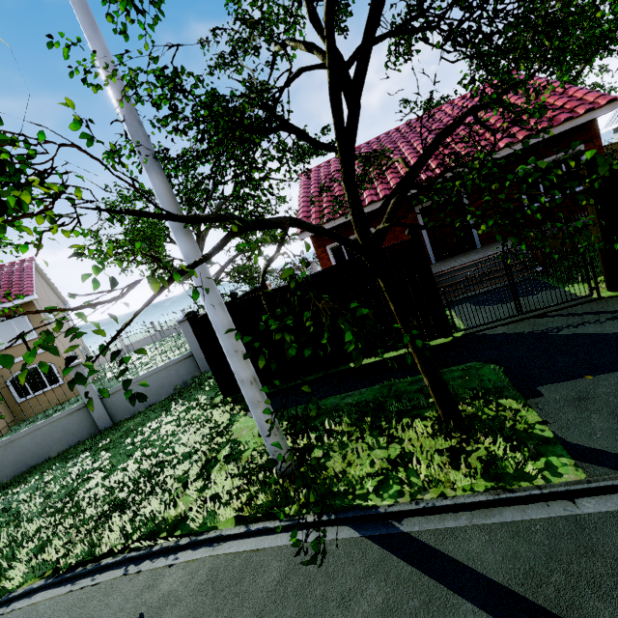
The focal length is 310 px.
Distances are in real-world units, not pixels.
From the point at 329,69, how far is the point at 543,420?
475 cm

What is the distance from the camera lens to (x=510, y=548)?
9.02 feet

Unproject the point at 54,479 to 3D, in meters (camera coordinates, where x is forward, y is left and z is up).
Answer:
(7.91, 6.52, -4.37)

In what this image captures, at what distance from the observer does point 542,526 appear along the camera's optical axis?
2.83 metres

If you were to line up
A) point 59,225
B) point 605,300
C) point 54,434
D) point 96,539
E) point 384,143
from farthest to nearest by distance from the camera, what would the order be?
point 384,143
point 54,434
point 605,300
point 96,539
point 59,225

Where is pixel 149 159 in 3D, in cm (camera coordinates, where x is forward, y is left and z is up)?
(386, 200, 186)

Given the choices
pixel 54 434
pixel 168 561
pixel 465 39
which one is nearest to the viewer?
pixel 465 39

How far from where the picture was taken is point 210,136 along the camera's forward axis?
3.83m

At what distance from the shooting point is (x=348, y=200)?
12.7ft

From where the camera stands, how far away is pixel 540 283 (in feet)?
26.0

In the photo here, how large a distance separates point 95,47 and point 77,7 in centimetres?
45

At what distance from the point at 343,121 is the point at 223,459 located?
5.82 m

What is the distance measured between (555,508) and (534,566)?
0.65 metres

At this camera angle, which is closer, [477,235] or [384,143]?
[477,235]

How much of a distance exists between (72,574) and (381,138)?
57.5ft

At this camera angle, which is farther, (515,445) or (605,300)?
(605,300)

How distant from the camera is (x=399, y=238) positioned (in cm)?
1191

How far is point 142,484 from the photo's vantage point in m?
5.79

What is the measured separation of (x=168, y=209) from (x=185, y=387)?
9.44m

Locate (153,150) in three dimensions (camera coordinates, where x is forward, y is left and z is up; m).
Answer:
(3.91, 1.97, 2.01)

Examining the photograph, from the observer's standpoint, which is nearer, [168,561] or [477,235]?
[168,561]

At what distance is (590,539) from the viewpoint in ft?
8.52

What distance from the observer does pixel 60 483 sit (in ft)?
25.0
